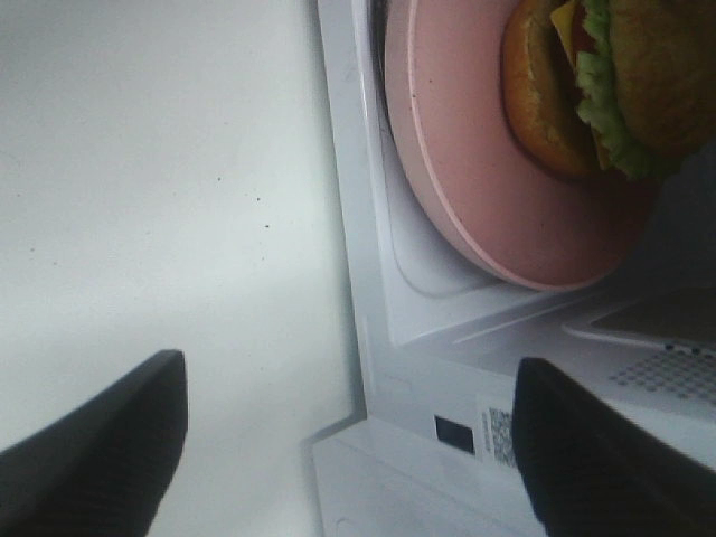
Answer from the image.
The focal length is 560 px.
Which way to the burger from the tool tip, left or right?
right

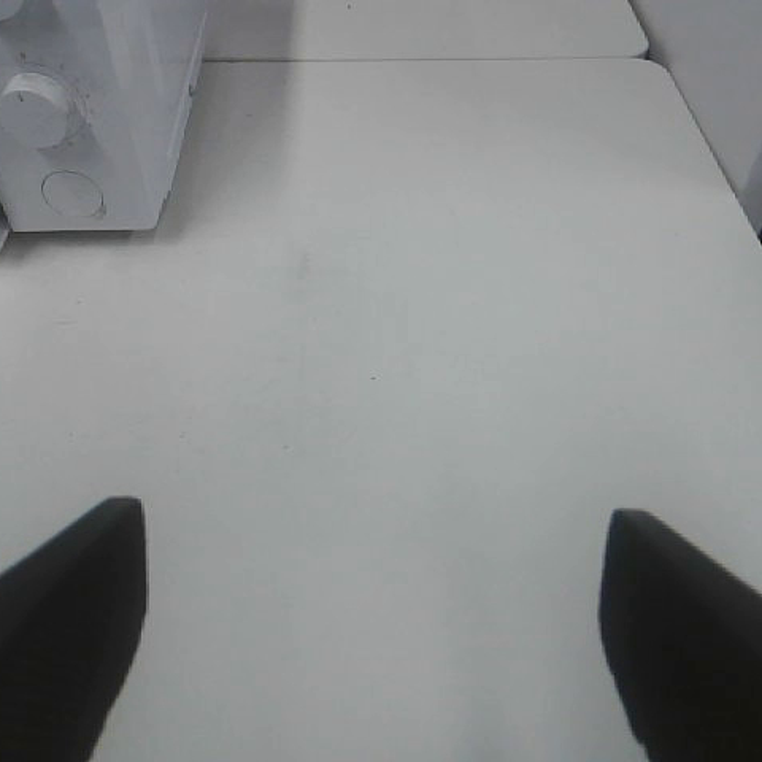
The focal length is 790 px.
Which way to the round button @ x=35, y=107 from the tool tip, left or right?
left

